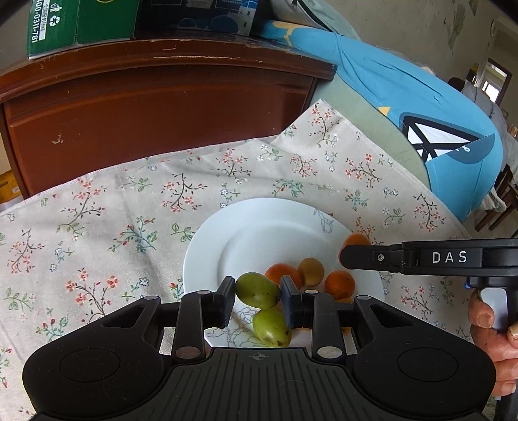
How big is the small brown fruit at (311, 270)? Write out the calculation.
Physical span: about 2.8 cm
Opposite edges: (306, 258), (317, 285)
Span in pixels = sqrt((317 - 306)^2 + (285 - 258)^2) = 29 px
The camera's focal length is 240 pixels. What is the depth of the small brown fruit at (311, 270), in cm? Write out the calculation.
Depth = focal length * physical span / span in pixels = 240 * 2.8 / 29 = 23.2 cm
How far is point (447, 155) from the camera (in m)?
0.236
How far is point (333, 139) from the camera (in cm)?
36.8
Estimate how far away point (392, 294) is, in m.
0.251
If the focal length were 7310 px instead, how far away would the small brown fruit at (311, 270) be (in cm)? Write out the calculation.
Depth = focal length * physical span / span in pixels = 7310 * 2.8 / 29 = 705.8 cm
